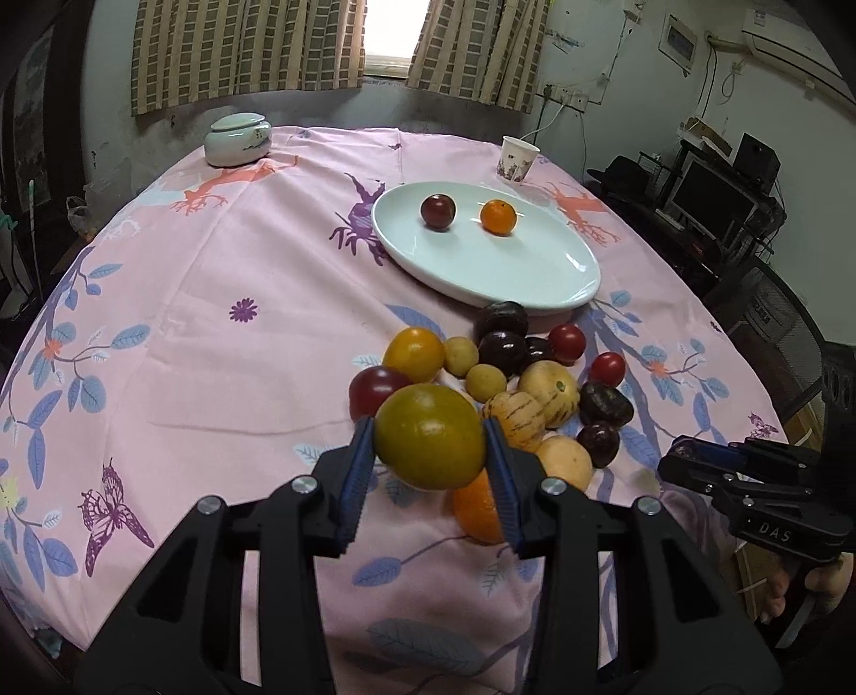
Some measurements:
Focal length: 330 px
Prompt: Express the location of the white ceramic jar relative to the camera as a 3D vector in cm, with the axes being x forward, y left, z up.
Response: (42.5, 33.0, 35.0)

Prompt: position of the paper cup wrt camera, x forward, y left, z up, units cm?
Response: (50.7, -16.1, 32.8)

